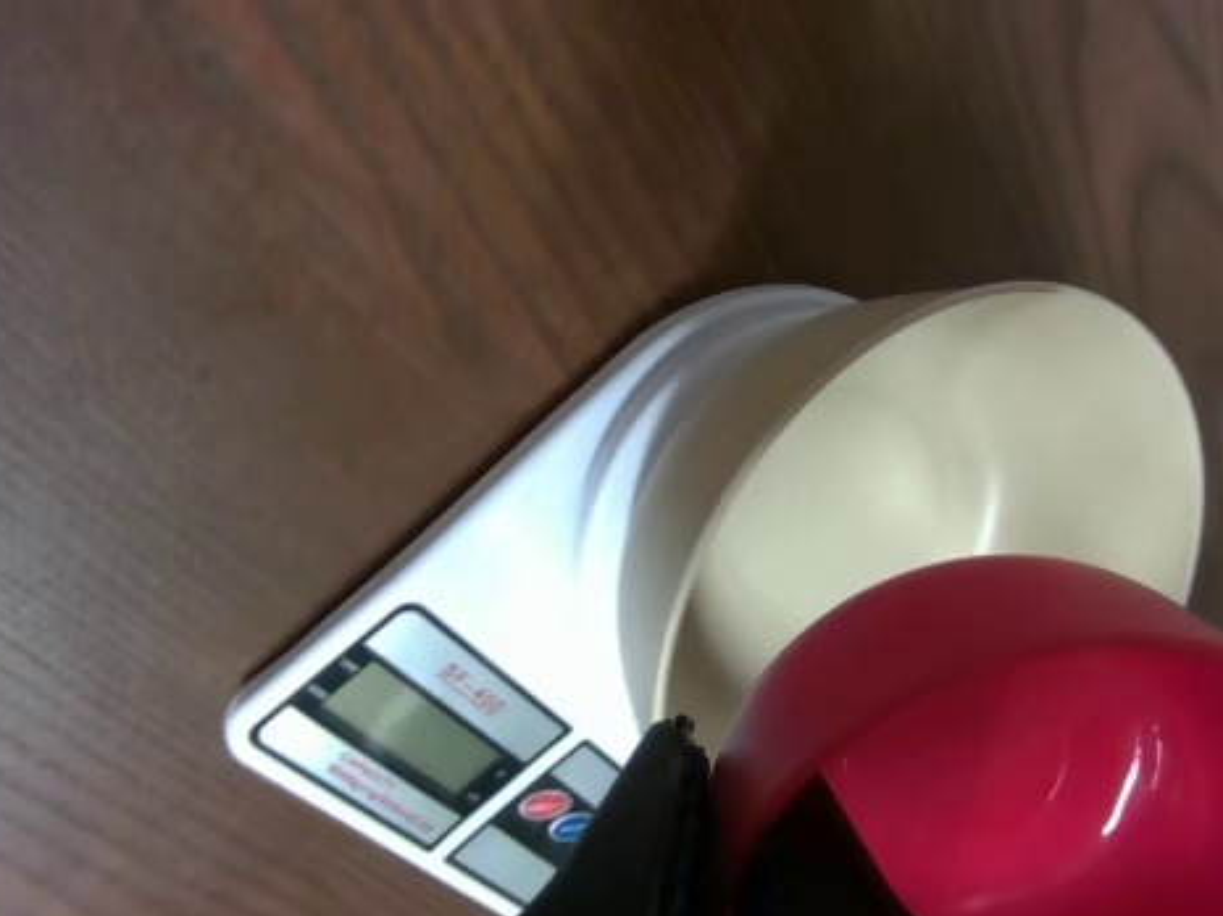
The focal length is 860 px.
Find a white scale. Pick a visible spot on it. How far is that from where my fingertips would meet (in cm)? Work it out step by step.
Where the fingertips would meet: at (719, 777), depth ≈ 9.5 cm
White scale: at (443, 722), depth ≈ 23.7 cm
Forward = object depth − fingertip depth = 23.7 − 9.5 = 14.2 cm
Right of the fingertips ≈ -7.8 cm
Down from the fingertips ≈ 3.5 cm
Total distance = √(forward² + right² + down²) = √(14.2² + (-7.8)² + 3.5²) = 16.6 cm
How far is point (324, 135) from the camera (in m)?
0.198
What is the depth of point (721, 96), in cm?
24.1
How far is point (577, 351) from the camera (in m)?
0.243
